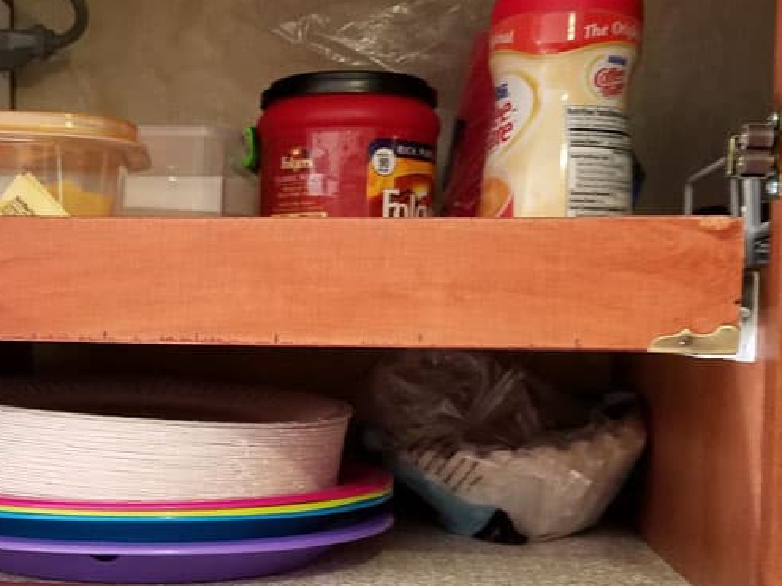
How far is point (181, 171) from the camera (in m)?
0.857
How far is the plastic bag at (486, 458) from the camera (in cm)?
79.6
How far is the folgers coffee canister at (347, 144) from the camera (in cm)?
71.4
